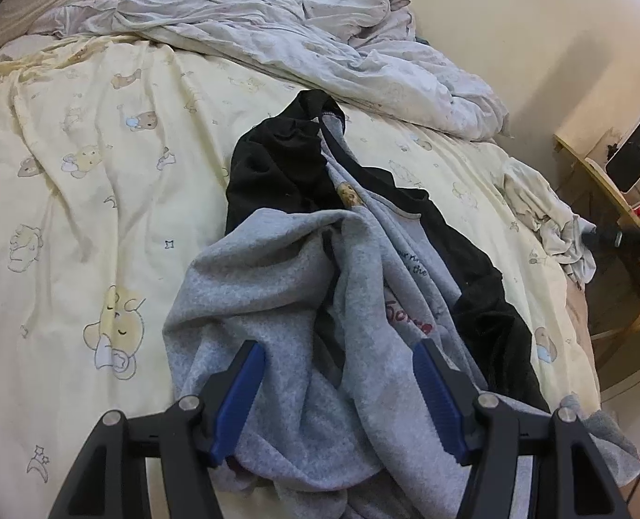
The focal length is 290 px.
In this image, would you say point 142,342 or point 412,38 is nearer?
point 142,342

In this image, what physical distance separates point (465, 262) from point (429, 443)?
0.201 metres

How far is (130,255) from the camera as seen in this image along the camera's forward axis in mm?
170

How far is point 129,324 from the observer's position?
13.8 cm

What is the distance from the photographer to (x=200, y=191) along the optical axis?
22.5 centimetres

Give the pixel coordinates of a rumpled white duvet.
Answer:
(320, 46)

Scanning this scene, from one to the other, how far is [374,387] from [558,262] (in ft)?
1.596

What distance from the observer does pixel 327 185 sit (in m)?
0.249

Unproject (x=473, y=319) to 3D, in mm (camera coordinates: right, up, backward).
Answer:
(125, -49, -210)

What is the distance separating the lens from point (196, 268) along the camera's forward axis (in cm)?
13.6

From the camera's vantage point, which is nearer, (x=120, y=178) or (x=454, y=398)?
(x=454, y=398)

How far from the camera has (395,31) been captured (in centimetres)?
69.8

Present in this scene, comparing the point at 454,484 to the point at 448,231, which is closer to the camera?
the point at 454,484

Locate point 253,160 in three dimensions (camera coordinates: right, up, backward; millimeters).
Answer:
(-58, 85, -235)

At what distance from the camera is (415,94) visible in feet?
1.568

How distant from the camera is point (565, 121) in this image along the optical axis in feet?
2.346

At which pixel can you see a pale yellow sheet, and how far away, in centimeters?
(104,182), 20.1 centimeters

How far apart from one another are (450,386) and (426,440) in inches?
2.19

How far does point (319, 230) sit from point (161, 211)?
143 millimetres
